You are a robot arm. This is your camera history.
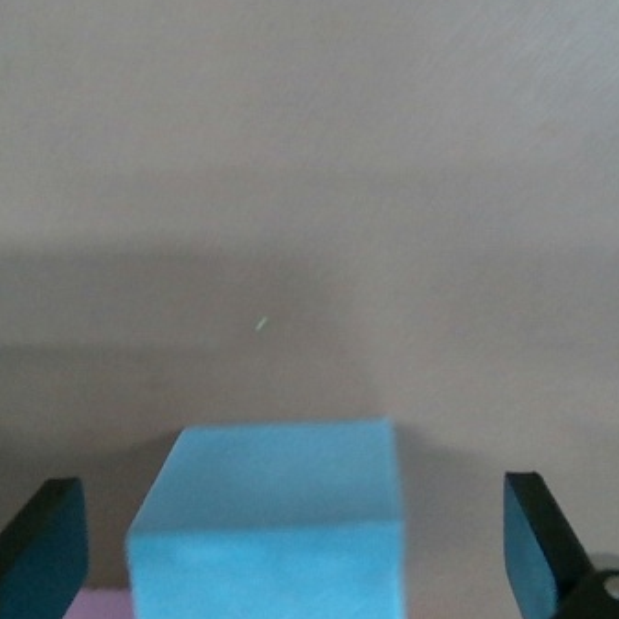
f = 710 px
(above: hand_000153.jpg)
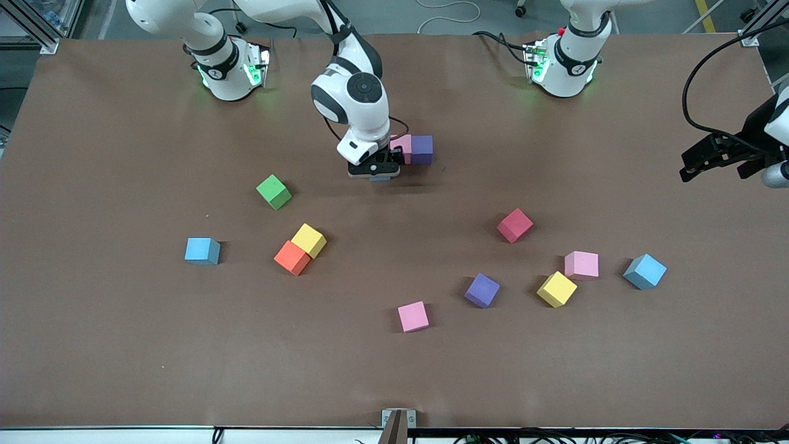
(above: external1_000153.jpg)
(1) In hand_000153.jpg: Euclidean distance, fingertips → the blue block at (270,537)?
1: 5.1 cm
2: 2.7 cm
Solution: 2
